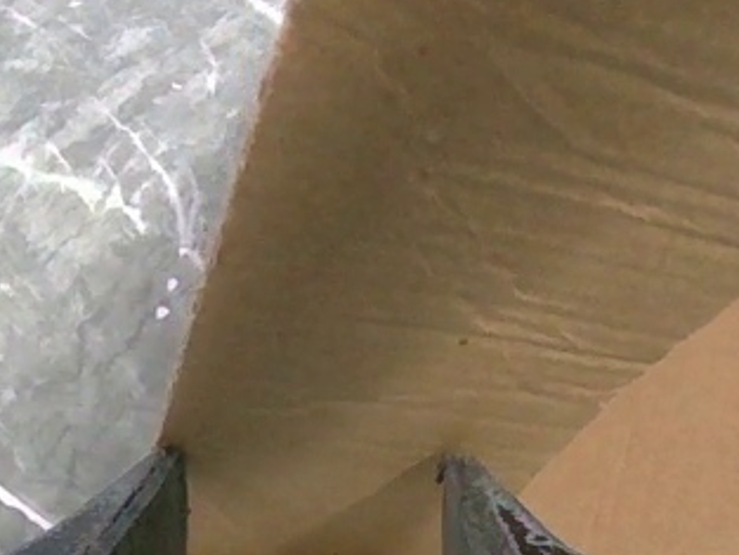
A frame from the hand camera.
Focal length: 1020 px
<question>What depth does the camera see the spot at x=537, y=114 at?</question>
<answer>9.2cm</answer>
<question>I'm trying to tell which is farther from the camera, the spot at x=62, y=5 or the spot at x=312, y=123.</question>
<answer>The spot at x=62, y=5</answer>
<question>The spot at x=709, y=86 — depth?</question>
<answer>8.7cm</answer>
<question>Taking the spot at x=442, y=237 as the reference, how far behind it is the spot at x=619, y=379 in depth?</question>
<answer>2.1cm</answer>
